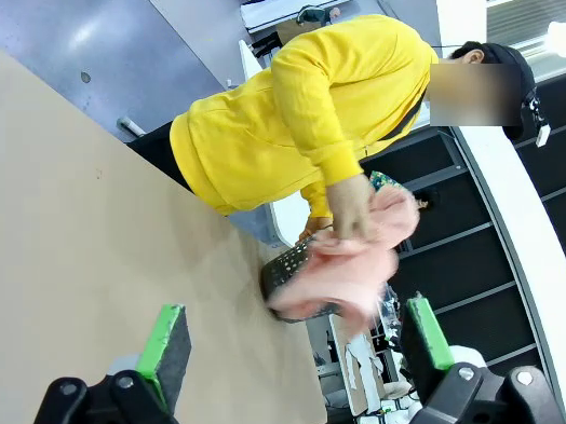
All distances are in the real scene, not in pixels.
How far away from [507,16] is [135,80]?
392.9 cm

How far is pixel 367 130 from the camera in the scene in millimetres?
890

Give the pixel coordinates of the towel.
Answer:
(348,271)

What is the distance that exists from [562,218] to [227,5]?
5.359 meters

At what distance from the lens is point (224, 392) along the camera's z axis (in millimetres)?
708

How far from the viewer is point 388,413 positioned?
1928 millimetres

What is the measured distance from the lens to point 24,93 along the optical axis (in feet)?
1.546

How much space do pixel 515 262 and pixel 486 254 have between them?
38.7 cm

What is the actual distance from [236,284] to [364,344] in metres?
1.823

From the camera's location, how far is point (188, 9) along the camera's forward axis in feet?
12.052

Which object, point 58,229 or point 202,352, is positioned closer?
point 58,229

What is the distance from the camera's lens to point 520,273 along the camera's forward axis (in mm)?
3914

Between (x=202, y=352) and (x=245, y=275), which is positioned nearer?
(x=202, y=352)

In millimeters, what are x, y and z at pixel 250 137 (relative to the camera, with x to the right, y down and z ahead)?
(-75, -168, 874)

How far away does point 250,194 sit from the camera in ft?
3.191

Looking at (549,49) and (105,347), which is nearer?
(105,347)

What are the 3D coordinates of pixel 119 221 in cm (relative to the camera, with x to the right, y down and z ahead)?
(-27.1, 1.7, 61.0)

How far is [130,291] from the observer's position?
577 millimetres
